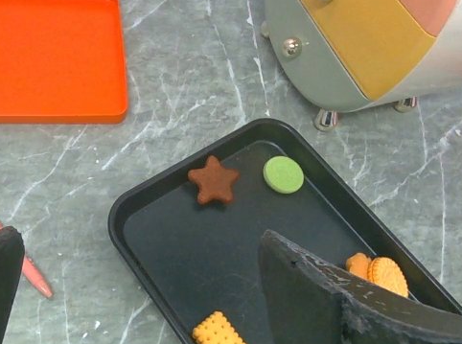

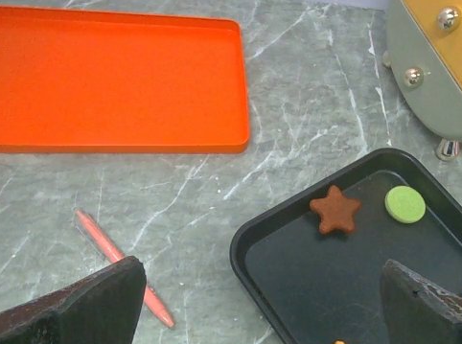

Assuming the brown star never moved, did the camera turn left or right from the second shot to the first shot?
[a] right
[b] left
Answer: [a] right
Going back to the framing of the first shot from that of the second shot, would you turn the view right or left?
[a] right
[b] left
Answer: [a] right
